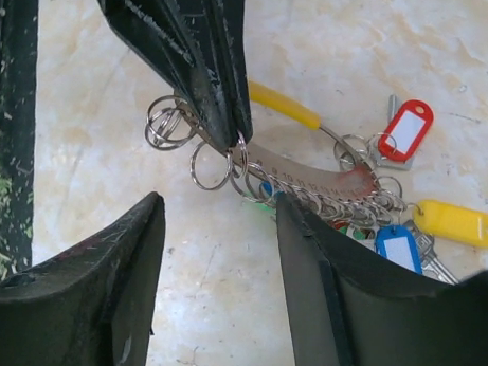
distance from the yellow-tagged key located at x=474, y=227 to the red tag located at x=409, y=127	7.1 cm
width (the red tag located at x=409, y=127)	2.1 cm
